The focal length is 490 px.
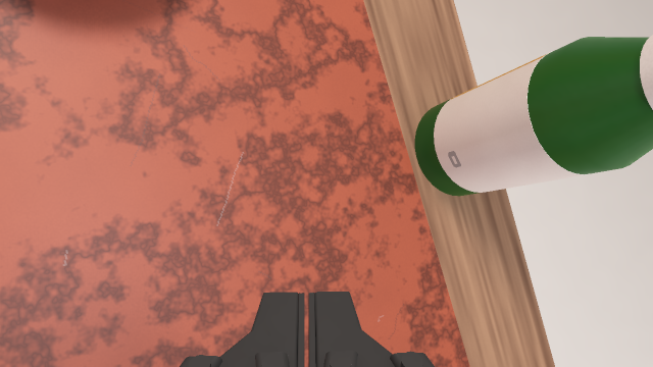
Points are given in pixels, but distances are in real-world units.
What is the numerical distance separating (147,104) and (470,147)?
125 mm

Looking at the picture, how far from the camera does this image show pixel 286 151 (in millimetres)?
199

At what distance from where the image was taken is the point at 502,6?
1142mm

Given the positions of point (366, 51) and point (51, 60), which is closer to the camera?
point (51, 60)

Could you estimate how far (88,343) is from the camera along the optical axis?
0.162 metres

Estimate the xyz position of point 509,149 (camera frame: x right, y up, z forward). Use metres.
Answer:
(0.066, 0.012, 0.177)

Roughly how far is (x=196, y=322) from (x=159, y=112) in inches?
3.07

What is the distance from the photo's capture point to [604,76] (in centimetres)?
14.6

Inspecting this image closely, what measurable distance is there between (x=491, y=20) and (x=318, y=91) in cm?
104.5

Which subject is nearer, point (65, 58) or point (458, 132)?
point (65, 58)

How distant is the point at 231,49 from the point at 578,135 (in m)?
0.130

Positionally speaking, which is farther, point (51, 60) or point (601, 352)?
point (601, 352)

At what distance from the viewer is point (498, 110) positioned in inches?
7.02

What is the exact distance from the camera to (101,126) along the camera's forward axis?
17.2cm

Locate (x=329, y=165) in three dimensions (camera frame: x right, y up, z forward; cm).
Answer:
(0.1, 0.7, 20.5)

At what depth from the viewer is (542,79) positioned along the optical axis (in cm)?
16.2

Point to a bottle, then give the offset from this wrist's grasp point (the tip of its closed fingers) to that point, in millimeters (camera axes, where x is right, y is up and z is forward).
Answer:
(544, 119), offset (76, 53, 35)

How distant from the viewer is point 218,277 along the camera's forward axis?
18.1 cm
